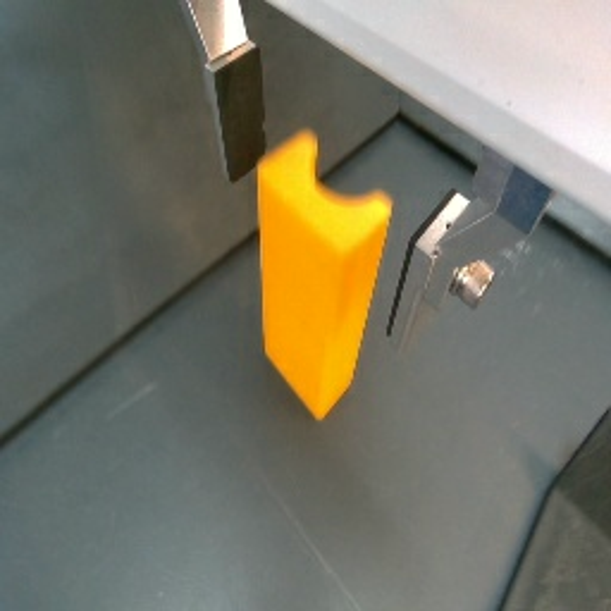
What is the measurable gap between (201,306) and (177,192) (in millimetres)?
55

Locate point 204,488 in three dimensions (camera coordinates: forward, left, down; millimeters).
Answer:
(187, 48, 69)

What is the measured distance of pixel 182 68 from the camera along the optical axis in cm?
22.8

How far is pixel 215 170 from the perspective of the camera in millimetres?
243

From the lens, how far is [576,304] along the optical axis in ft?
0.824

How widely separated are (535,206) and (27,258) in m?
0.220

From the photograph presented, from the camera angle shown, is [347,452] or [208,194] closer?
[347,452]

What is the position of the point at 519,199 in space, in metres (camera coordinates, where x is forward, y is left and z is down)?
(0.083, -0.049, -0.018)

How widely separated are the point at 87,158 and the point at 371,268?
162 millimetres

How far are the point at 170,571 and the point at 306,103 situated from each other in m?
0.242

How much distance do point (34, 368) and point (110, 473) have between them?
0.192 feet

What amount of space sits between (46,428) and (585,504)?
0.909ft

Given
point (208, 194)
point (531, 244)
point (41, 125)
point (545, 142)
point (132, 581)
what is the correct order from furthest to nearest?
point (531, 244), point (208, 194), point (41, 125), point (132, 581), point (545, 142)

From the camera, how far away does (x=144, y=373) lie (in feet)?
0.707

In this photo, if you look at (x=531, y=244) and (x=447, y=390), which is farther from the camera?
(x=531, y=244)

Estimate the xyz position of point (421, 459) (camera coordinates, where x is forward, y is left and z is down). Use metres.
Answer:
(0.198, -0.066, 0.062)

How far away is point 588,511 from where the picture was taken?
0.180m

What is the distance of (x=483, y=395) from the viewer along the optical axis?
0.217 meters

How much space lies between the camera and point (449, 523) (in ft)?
0.602

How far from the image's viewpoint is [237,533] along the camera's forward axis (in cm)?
17.8

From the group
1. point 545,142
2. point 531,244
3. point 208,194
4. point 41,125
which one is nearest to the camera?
point 545,142

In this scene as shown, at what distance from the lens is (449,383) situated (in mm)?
220

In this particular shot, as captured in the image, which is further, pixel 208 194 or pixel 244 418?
pixel 208 194
